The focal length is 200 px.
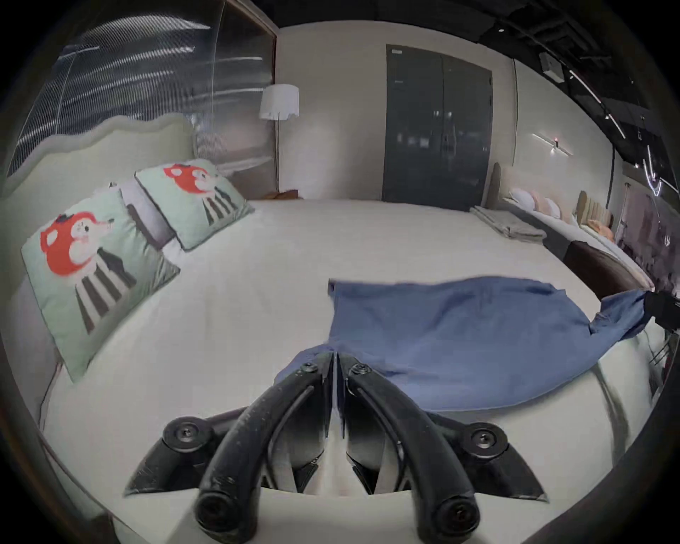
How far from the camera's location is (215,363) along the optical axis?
0.237 m

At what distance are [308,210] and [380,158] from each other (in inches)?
72.17

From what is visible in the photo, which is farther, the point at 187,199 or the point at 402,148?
the point at 402,148

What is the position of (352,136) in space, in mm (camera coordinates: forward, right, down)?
(2050, 145, -1614)

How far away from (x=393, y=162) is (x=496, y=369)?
2.505 metres

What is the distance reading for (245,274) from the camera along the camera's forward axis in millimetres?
429

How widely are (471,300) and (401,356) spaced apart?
0.659 ft

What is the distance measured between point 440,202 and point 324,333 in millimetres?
2694

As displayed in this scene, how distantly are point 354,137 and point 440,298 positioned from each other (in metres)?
2.375

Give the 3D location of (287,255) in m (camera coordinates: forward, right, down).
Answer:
(0.507, -0.137, -0.042)

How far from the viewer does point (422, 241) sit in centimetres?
58.9

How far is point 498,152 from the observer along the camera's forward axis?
1851 millimetres

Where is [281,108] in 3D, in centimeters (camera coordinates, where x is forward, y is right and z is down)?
(134.3, -52.3, -143.7)

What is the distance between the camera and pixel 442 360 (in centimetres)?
23.5

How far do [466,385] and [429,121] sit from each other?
8.898 feet

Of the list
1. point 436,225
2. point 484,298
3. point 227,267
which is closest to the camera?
point 484,298

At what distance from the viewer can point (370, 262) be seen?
477 mm

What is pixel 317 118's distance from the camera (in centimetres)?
194.6

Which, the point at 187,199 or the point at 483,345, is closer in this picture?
the point at 483,345

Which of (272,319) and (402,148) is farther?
(402,148)

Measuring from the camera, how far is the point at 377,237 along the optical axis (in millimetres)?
603

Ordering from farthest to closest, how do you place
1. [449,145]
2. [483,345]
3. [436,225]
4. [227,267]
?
1. [449,145]
2. [436,225]
3. [227,267]
4. [483,345]

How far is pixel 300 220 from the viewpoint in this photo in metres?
0.734
